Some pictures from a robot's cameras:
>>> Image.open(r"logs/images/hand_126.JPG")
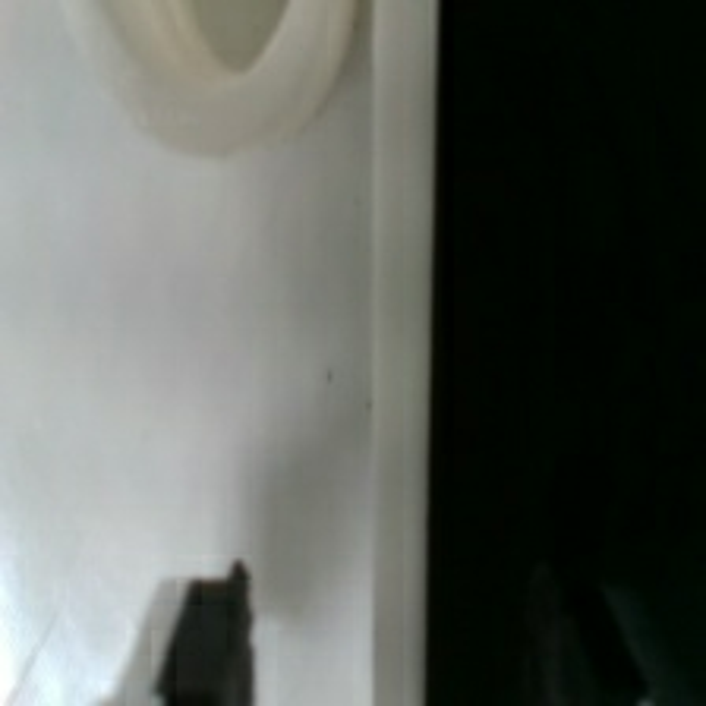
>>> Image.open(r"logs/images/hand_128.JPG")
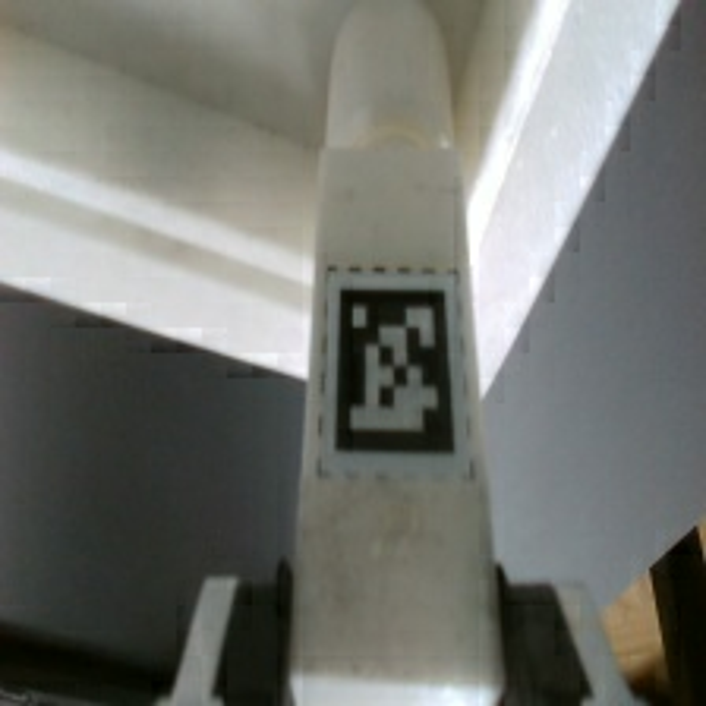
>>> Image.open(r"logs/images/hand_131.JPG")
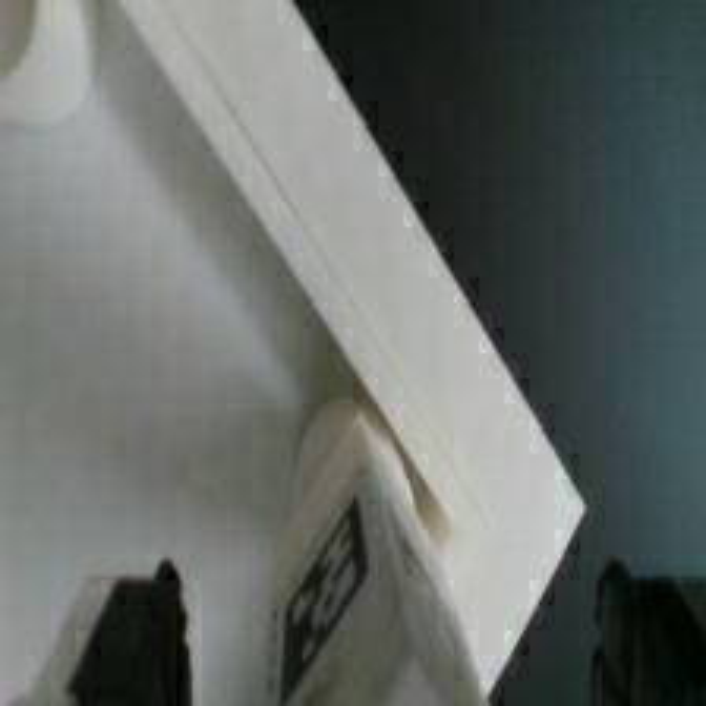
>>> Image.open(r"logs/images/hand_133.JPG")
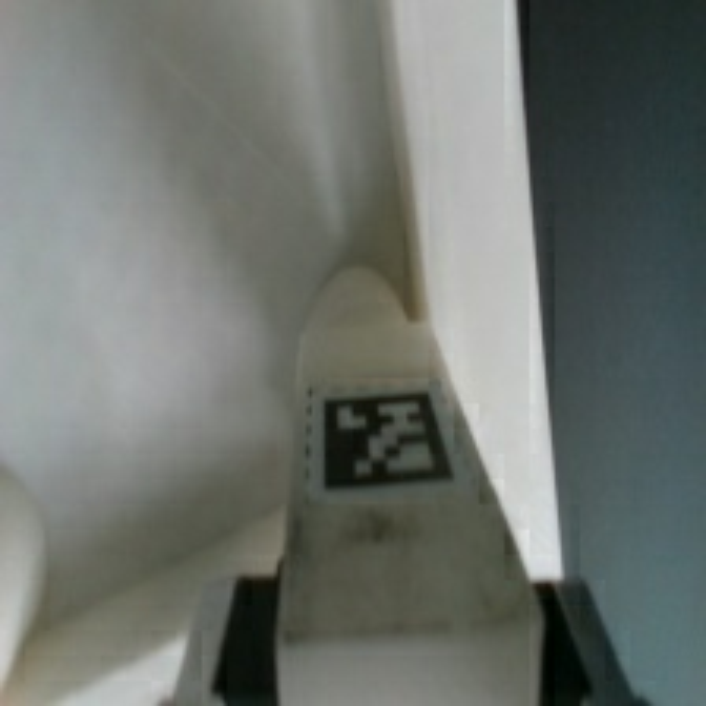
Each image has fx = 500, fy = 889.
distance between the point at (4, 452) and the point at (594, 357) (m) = 0.18
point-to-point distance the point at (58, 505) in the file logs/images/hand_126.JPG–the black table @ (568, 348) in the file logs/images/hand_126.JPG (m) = 0.10
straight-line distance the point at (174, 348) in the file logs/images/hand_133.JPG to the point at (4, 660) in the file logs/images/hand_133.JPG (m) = 0.07
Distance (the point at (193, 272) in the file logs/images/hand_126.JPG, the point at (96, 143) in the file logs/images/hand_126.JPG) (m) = 0.02
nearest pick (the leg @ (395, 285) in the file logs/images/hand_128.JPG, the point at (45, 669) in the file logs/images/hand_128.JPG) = leg @ (395, 285) in the file logs/images/hand_128.JPG
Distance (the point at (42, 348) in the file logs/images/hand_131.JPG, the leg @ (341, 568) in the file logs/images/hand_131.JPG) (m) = 0.10
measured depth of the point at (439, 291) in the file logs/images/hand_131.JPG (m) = 0.12
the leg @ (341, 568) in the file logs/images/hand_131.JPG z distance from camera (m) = 0.09
